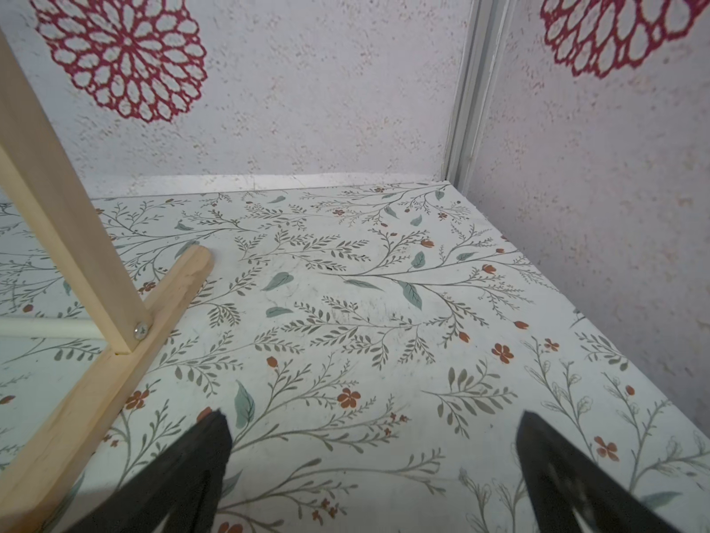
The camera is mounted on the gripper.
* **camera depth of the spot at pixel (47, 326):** 24cm.
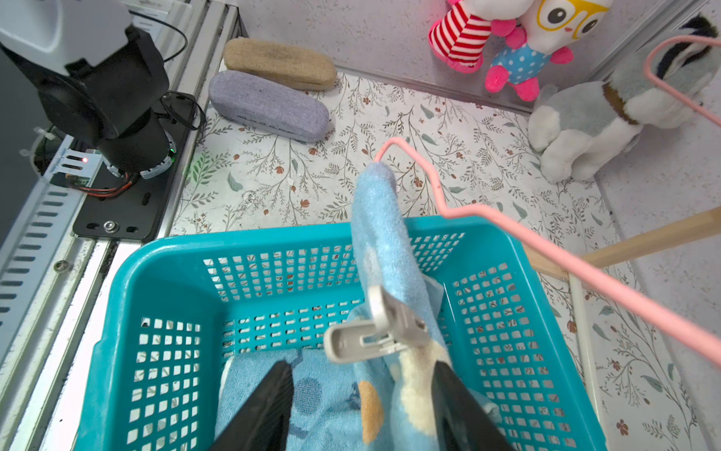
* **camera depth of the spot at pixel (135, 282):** 19cm.
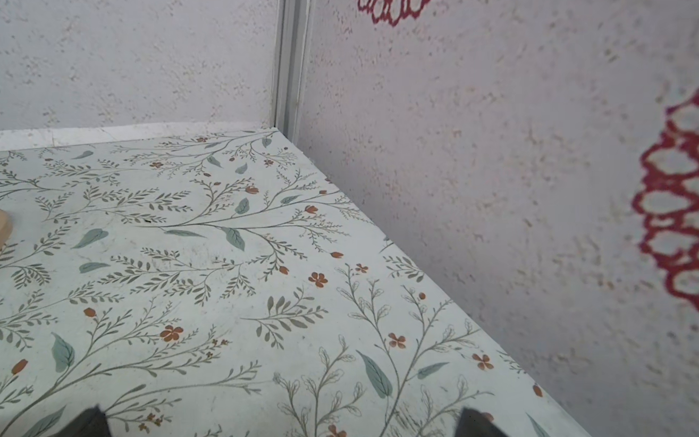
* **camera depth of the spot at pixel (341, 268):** 34cm.
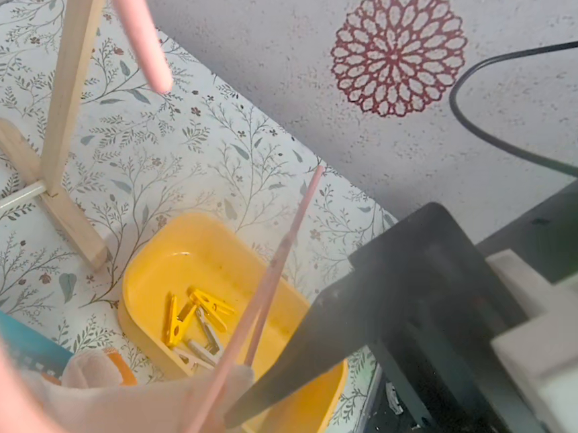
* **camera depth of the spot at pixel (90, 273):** 45cm.
